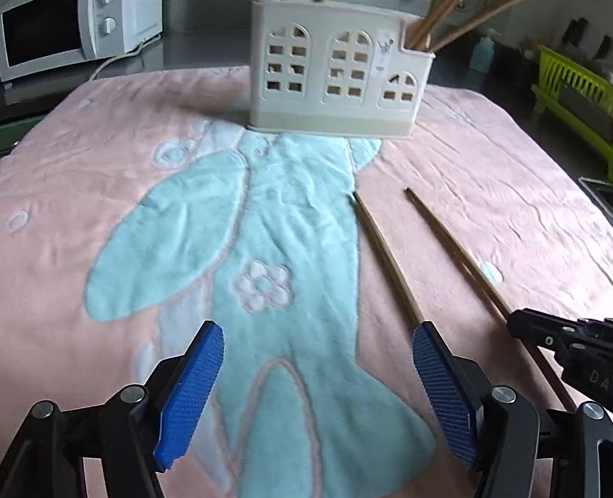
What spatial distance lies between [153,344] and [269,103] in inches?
10.45

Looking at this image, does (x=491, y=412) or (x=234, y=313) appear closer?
(x=491, y=412)

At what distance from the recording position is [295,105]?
1.090 ft

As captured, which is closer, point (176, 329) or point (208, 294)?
point (176, 329)

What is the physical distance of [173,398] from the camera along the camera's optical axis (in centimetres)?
7.6

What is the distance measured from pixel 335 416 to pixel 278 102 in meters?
0.299

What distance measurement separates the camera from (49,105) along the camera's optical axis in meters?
0.498

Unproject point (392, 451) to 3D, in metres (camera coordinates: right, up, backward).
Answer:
(0.042, -0.103, -0.144)

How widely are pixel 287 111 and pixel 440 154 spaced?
181 mm

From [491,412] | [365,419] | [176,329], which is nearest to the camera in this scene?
[491,412]

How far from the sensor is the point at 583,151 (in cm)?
53.9

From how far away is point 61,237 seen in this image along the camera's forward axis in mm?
215

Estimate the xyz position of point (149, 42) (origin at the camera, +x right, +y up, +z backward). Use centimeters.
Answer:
(-44.6, 57.1, -73.8)

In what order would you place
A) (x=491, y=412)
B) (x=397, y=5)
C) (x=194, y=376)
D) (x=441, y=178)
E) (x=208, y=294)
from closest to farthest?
1. (x=491, y=412)
2. (x=194, y=376)
3. (x=208, y=294)
4. (x=441, y=178)
5. (x=397, y=5)

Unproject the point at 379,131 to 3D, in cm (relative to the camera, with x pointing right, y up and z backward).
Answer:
(8.3, 13.5, -36.2)

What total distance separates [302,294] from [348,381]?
0.063m

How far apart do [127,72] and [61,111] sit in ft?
0.649

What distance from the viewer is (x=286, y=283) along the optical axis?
0.215 meters

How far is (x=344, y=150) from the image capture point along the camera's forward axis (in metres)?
0.339

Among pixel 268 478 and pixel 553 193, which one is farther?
pixel 553 193

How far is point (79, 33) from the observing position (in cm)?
53.2

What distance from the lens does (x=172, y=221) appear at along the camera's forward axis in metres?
0.240

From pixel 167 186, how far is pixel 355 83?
212 mm
